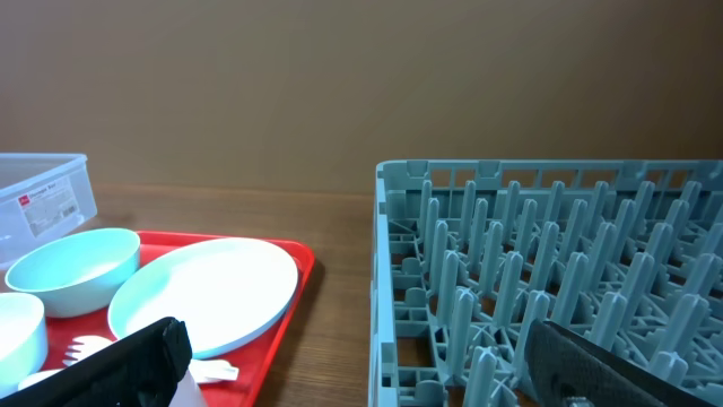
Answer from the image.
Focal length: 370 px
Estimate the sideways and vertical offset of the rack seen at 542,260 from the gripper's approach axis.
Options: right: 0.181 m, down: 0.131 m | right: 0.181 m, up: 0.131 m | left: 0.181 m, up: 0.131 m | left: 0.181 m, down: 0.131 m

right: 0.181 m, down: 0.131 m

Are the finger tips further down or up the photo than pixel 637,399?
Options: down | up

up

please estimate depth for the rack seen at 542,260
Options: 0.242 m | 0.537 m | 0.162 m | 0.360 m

0.360 m

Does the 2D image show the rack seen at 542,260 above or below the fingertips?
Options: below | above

above

